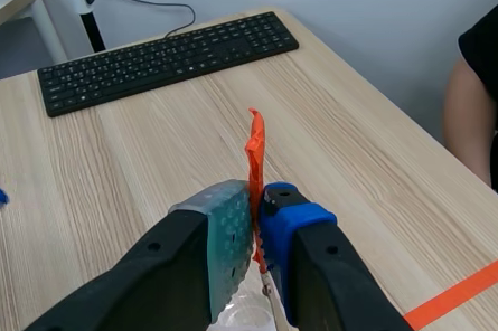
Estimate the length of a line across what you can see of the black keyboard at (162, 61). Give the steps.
Real size ≈ 41.6 cm
Edges: (42, 94), (287, 29)
Apparent size = sqrt((287 - 42)^2 + (94 - 29)^2) = 253 px
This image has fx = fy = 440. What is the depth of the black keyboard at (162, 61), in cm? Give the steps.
Depth = focal length * real size / apparent size = 440 * 41.6 / 253 = 72.3 cm
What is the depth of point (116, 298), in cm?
7.1
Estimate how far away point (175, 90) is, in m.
0.69
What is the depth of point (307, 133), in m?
0.63
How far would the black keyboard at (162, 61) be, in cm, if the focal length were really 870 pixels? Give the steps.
Depth = focal length * real size / apparent size = 870 * 41.6 / 253 = 143.1 cm
